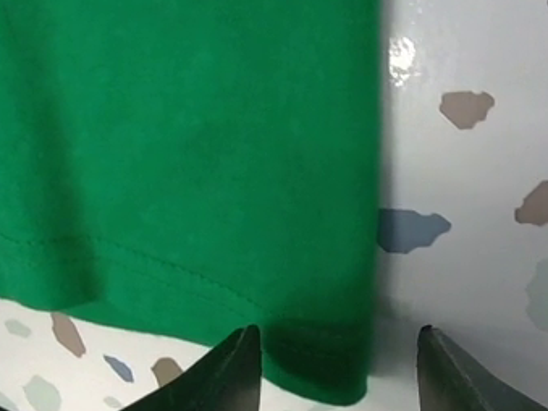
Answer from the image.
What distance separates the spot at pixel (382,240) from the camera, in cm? 14.1
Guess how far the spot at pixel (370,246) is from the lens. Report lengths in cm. 13.9
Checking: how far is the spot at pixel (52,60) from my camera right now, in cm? 15.9
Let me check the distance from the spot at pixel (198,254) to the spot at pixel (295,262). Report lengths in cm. 2.8
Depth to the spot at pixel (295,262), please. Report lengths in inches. 5.7
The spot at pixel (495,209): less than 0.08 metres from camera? No
